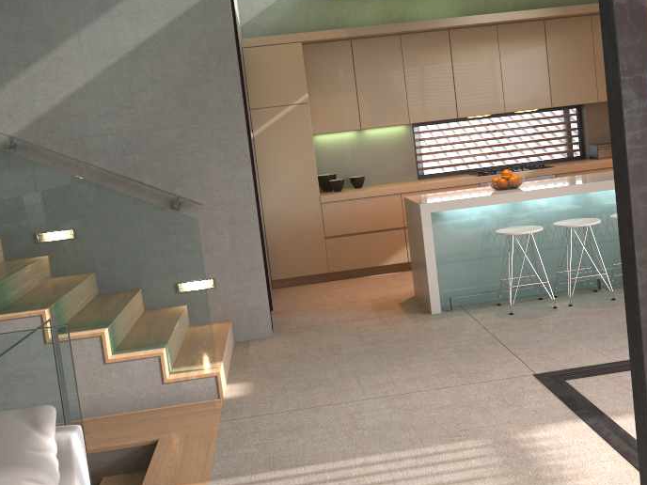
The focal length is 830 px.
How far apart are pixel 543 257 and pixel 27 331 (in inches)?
188

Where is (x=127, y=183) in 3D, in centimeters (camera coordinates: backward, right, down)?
(-641, -149, -45)

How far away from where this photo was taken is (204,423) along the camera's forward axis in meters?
4.80

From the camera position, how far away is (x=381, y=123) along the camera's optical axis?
873 centimetres

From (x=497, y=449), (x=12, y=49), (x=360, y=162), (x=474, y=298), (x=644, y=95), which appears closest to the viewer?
(x=644, y=95)

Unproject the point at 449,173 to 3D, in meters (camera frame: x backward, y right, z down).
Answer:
(-9.36, 1.44, -0.79)

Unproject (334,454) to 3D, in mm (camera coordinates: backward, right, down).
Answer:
(-4099, 56, 1029)

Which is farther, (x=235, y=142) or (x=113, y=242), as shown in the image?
(x=235, y=142)

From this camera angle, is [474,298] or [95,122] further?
[474,298]

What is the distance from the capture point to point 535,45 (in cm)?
872

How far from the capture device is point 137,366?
516cm

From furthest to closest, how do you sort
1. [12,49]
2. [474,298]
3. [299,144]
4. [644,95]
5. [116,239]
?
1. [299,144]
2. [474,298]
3. [12,49]
4. [116,239]
5. [644,95]

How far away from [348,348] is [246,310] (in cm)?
100

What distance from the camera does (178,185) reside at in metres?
6.43

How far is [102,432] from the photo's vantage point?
4879mm

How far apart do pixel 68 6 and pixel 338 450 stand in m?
3.99

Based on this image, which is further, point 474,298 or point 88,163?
point 474,298

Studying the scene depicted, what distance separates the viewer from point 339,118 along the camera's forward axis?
8.70 meters

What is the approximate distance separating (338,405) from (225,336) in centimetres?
155

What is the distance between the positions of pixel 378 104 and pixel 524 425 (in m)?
5.16

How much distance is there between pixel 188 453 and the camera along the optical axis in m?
4.37

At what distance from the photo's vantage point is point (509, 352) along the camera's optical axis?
5.39m

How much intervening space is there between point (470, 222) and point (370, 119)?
2352 mm
